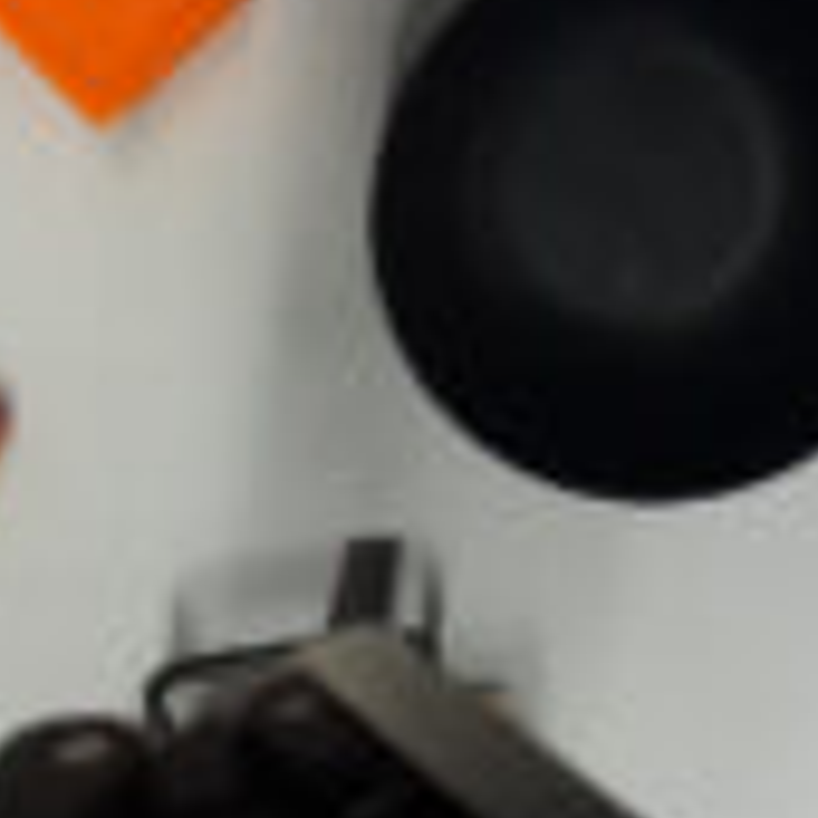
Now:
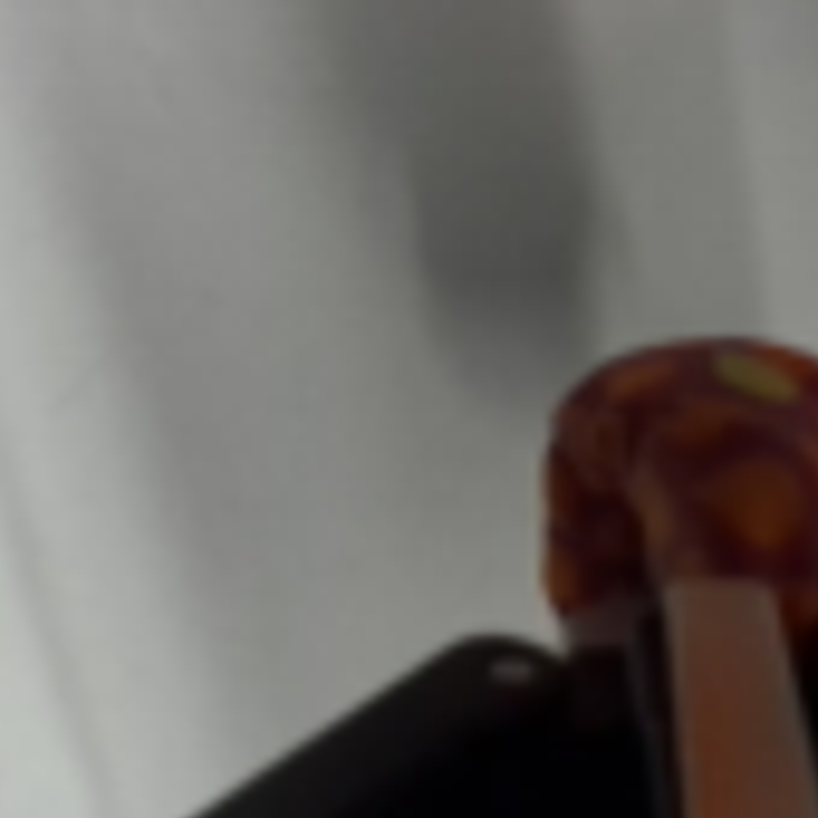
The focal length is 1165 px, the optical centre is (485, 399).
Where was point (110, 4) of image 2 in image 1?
out of view
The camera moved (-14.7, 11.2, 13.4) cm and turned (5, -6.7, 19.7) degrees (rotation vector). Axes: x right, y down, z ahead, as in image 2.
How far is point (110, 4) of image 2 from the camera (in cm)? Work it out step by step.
Match in image 1: out of view, so can't triangulate
Estimated depth ≈ 26.2 cm
